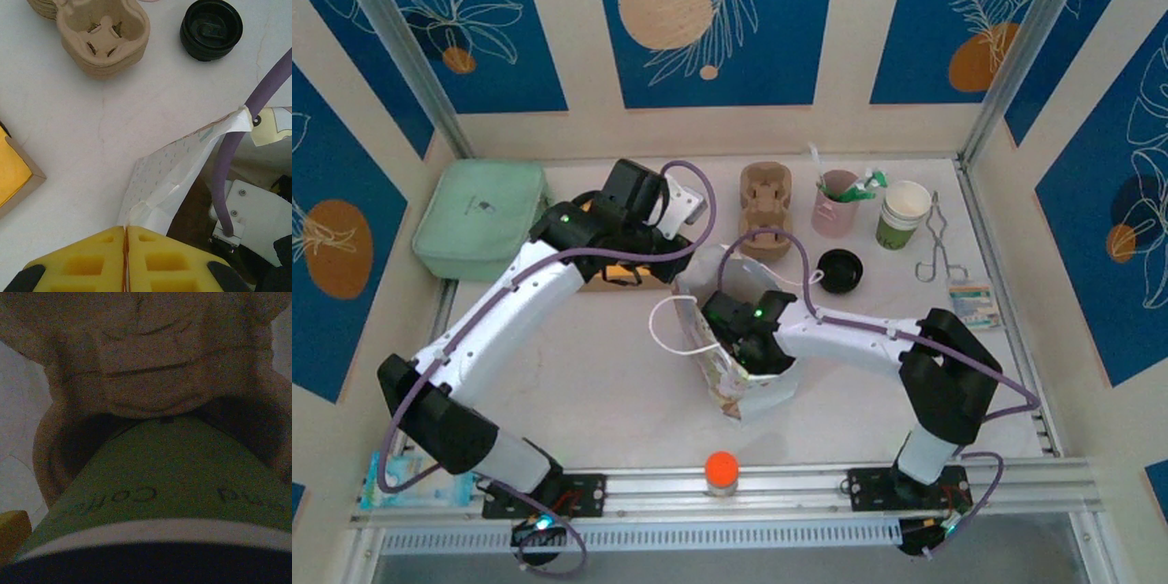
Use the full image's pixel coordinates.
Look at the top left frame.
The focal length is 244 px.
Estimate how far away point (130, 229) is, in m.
0.085
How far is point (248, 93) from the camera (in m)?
0.388
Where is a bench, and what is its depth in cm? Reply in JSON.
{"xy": [78, 123], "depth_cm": 36.0}
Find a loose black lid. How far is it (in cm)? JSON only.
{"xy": [211, 28], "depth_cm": 38.0}
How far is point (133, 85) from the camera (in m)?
0.377
